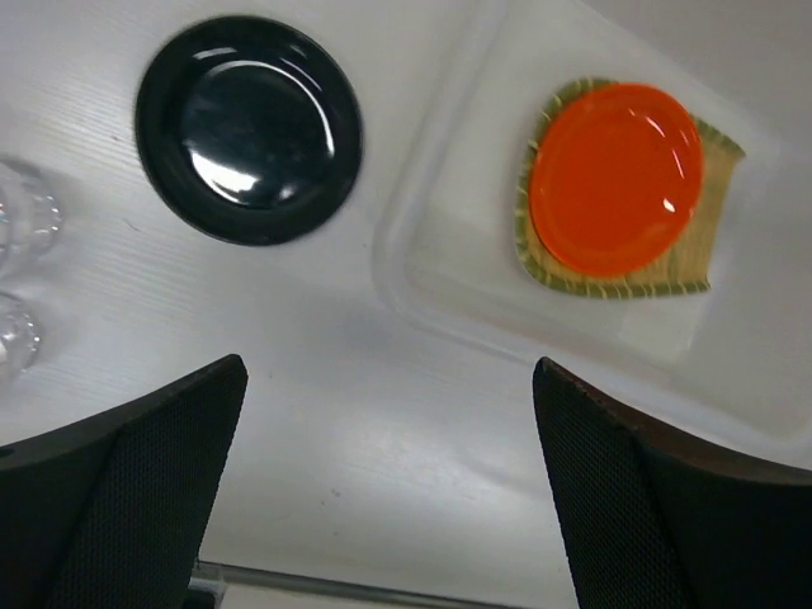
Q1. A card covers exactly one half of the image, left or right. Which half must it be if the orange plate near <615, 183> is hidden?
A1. right

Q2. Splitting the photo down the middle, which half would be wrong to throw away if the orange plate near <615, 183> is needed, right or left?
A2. right

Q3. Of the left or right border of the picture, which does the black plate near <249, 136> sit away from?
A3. right

